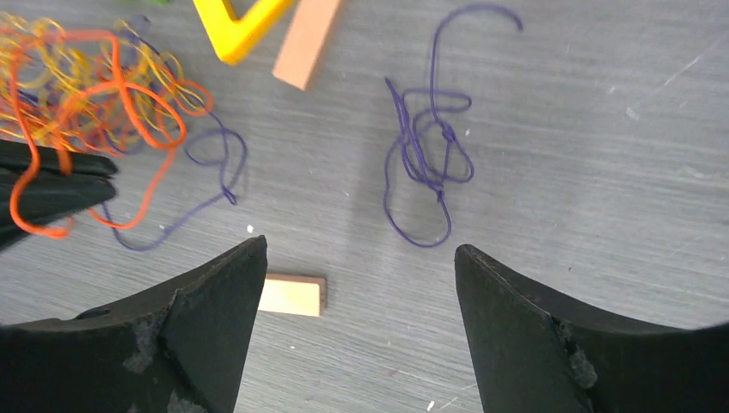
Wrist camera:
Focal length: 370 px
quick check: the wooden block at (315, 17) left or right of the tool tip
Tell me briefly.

The answer is left.

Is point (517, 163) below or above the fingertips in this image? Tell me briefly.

In the image, point (517, 163) is above the fingertips.

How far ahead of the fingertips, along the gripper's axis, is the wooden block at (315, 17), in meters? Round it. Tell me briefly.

0.17 meters forward.

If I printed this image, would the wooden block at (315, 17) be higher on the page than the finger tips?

Yes.

